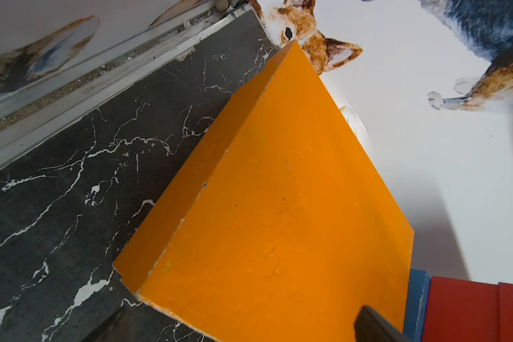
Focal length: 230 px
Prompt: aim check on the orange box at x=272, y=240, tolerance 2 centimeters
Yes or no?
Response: No.

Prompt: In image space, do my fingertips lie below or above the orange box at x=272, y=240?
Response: Below.

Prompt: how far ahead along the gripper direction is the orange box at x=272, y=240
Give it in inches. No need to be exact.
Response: 3 inches.

